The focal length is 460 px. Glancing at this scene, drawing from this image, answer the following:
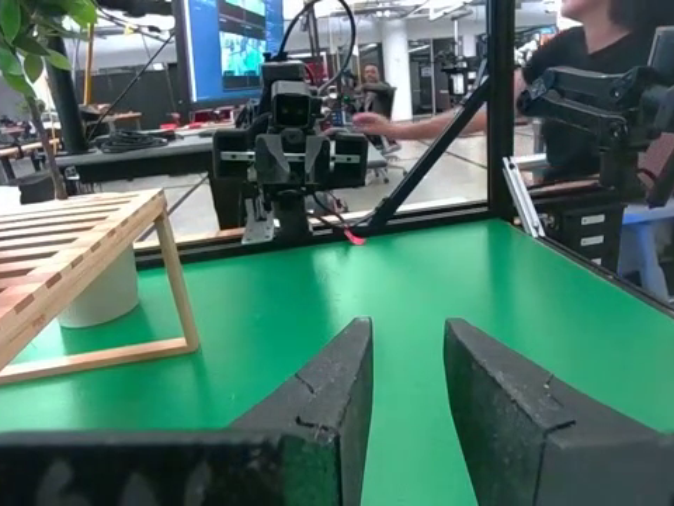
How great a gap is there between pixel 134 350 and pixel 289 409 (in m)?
0.467

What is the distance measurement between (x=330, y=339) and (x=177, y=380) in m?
0.150

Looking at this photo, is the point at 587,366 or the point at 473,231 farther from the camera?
the point at 473,231

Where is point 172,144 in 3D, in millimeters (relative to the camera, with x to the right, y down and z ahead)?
(-407, -270, 1157)

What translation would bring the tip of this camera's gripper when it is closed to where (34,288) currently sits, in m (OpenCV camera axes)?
(-0.157, -0.004, 0.109)

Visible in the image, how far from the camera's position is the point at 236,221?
115.6cm

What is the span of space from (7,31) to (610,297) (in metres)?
0.646

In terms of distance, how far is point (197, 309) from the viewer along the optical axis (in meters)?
0.571

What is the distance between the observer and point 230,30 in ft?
3.598

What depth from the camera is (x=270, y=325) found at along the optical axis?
0.512 meters

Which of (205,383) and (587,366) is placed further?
(205,383)

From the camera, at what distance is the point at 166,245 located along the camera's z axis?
443 mm

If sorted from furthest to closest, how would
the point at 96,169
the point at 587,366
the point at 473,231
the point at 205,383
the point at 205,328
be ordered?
the point at 96,169
the point at 473,231
the point at 205,328
the point at 205,383
the point at 587,366

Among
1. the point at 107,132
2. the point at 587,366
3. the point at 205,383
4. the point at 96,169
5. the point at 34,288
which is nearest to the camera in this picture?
the point at 34,288

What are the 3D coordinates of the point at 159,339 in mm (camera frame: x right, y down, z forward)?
(-196, 96, 515)

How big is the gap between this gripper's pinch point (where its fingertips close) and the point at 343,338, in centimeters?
2.2

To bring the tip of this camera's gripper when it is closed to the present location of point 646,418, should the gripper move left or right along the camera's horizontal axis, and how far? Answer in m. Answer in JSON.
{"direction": "right", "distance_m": 0.206}

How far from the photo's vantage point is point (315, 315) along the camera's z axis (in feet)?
1.710

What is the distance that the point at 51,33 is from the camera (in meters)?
0.468

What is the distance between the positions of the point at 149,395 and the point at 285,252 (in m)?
0.360

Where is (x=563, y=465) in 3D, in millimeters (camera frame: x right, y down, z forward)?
(27, 25, 51)

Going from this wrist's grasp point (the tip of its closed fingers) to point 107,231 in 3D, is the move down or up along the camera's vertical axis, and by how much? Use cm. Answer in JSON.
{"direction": "up", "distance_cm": 3.4}

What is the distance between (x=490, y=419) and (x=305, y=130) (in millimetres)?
538

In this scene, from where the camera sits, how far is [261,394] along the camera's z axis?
397 millimetres

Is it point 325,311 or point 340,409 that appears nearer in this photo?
point 340,409

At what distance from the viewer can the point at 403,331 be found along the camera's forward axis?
0.467m

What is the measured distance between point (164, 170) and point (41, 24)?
0.682m
